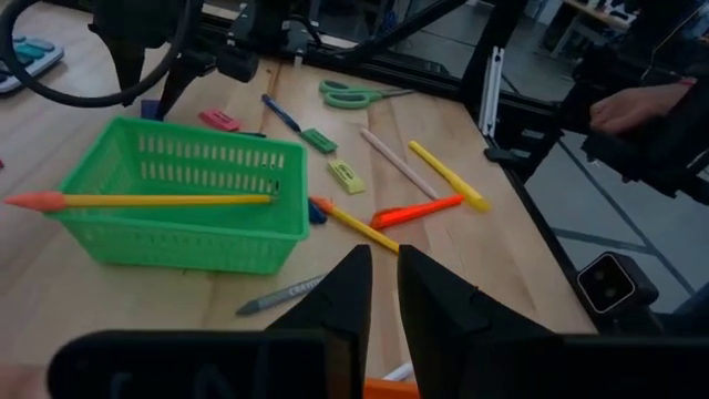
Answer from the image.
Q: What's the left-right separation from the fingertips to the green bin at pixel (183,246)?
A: 122 millimetres to the left
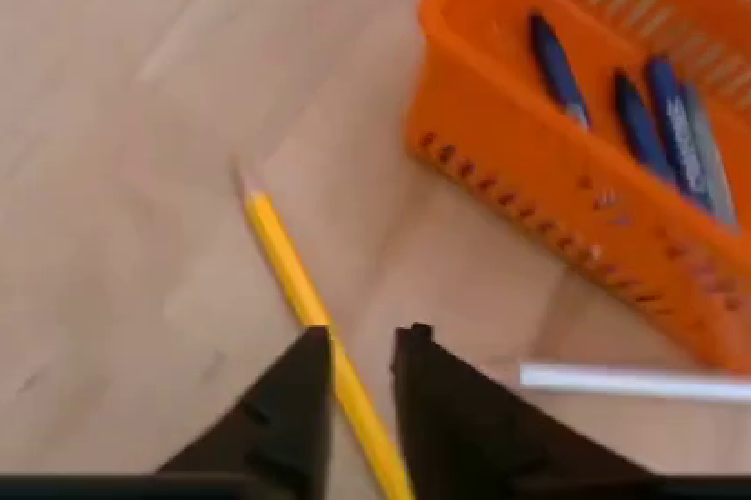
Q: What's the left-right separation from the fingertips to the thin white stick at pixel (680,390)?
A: 95 millimetres to the right
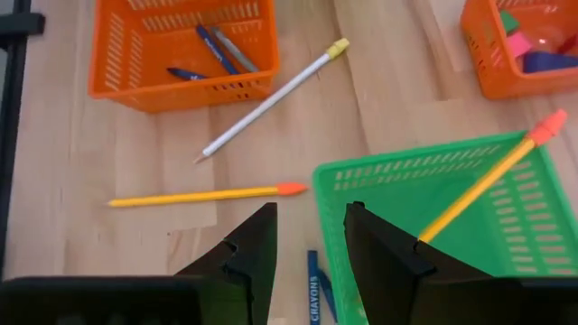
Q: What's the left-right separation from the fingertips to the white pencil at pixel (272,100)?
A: 26 millimetres to the left
